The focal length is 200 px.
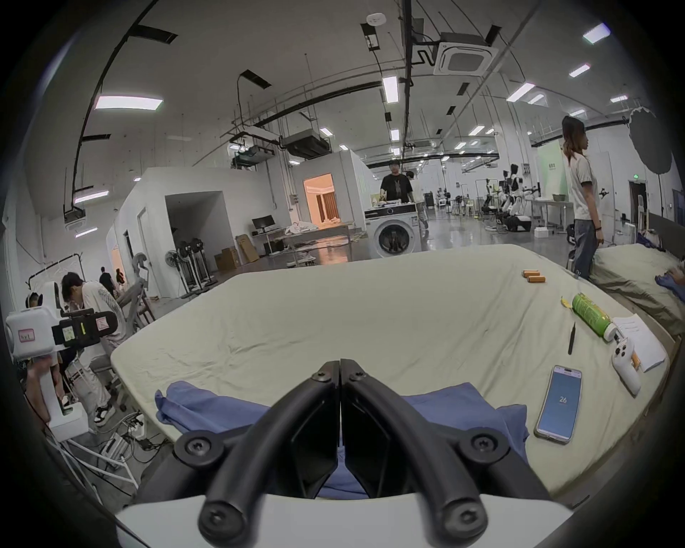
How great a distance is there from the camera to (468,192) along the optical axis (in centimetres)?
704.4

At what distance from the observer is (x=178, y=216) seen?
17.373 ft

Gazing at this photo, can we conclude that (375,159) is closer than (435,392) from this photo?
No

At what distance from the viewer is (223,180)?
4.962 meters

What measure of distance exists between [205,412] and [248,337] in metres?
0.310

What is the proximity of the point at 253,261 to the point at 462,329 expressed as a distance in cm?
616.4

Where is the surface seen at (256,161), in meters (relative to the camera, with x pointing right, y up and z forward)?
(-3.069, 4.004, 6.072)

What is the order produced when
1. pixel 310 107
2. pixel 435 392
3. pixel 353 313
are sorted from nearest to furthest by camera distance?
pixel 435 392 → pixel 353 313 → pixel 310 107

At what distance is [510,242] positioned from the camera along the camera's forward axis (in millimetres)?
2924

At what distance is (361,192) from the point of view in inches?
278.42

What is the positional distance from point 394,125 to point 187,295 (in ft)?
34.836

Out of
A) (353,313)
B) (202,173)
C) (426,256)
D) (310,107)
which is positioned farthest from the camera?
(310,107)

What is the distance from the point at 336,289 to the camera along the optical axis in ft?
2.791

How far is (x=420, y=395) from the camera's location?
290 mm

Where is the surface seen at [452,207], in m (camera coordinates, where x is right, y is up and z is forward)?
(4.546, 2.807, 7.362)

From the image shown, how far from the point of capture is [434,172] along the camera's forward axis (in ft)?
24.583

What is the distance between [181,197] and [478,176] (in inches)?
413.16

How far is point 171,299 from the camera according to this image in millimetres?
3567

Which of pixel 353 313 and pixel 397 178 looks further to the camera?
pixel 397 178

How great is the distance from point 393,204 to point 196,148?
8970 mm

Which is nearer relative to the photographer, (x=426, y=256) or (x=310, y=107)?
(x=426, y=256)

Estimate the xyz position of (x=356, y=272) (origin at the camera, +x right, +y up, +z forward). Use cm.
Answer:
(7.1, 1.1, 101.1)

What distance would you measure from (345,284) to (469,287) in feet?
1.645
